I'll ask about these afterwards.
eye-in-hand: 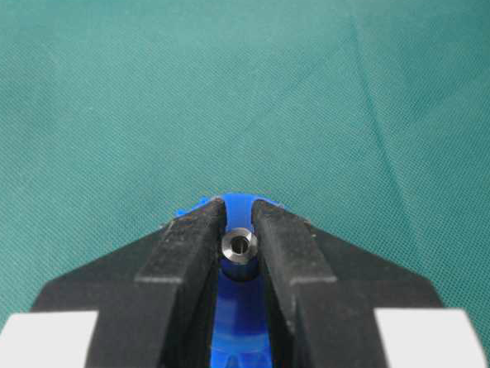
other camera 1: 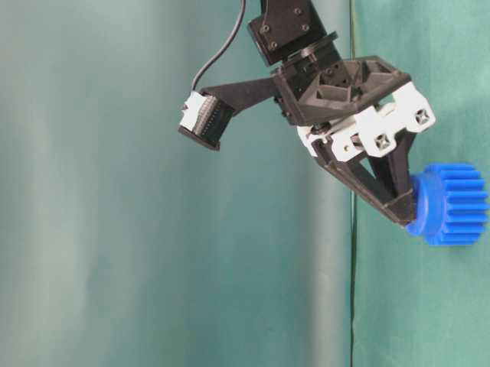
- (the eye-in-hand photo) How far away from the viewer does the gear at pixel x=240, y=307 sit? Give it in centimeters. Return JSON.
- {"value_cm": 17.2}
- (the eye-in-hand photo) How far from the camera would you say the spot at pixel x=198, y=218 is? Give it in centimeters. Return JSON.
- {"value_cm": 13.0}
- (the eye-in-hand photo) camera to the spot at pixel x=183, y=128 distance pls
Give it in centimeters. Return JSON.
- {"value_cm": 24.8}
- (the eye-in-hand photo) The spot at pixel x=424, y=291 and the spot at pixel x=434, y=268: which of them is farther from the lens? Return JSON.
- {"value": "spot at pixel x=434, y=268"}
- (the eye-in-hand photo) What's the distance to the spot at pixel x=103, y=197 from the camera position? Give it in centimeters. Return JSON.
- {"value_cm": 22.7}
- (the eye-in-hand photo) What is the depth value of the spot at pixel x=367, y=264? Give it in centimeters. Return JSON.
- {"value_cm": 9.3}
